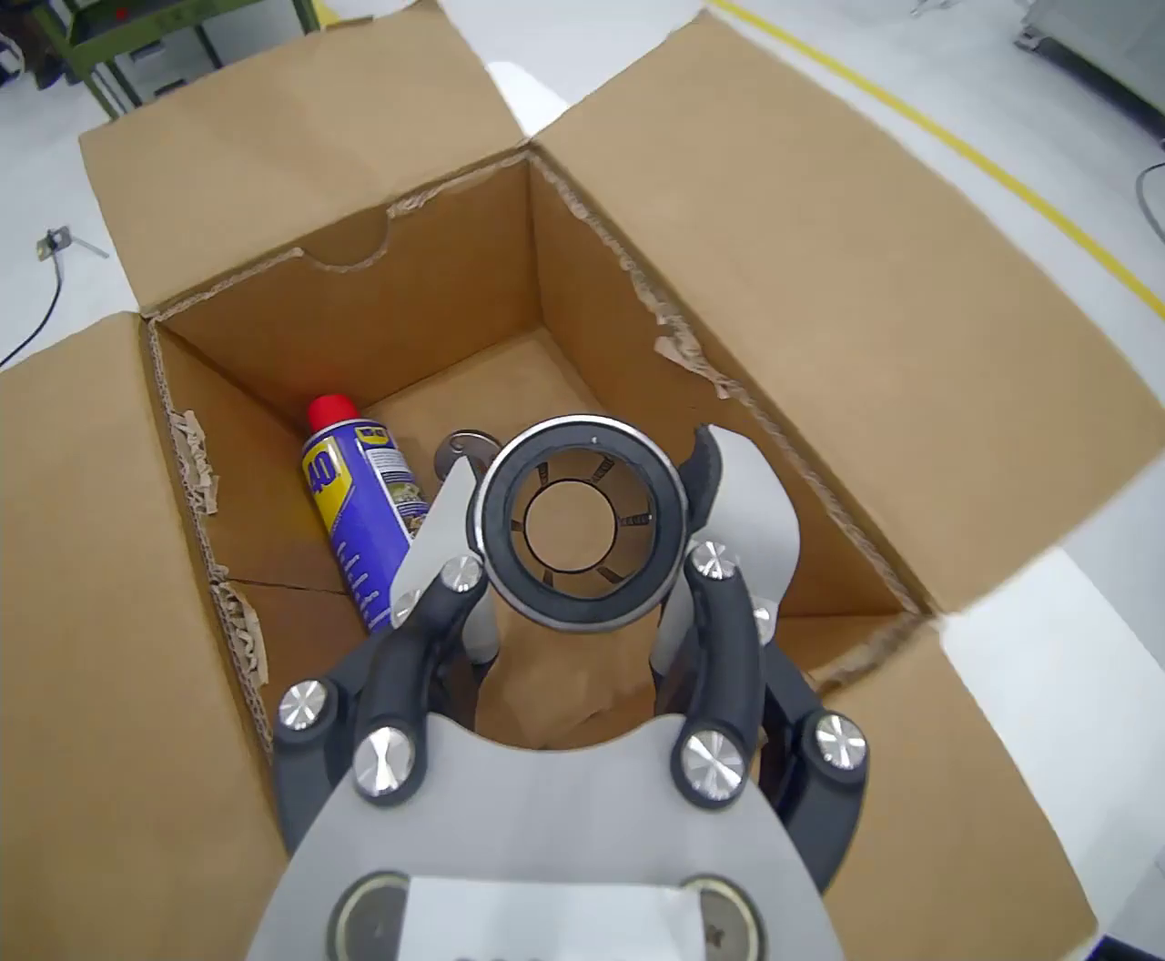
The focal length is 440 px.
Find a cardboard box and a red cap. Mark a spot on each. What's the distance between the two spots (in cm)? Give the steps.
Cardboard box: at (341, 211), depth ≈ 22.8 cm
Red cap: at (329, 409), depth ≈ 30.9 cm
Difference in the image plane ≈ 10.9 cm
Depth difference = 30.9 - 22.8 = 8.1 cm
Total distance = sqrt(difference in the image plane^2 + depth difference^2) = sqrt(10.9^2 + 8.1^2) = 13.6 cm
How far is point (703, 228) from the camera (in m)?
0.201
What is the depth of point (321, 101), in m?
0.231
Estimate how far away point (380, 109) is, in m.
0.235
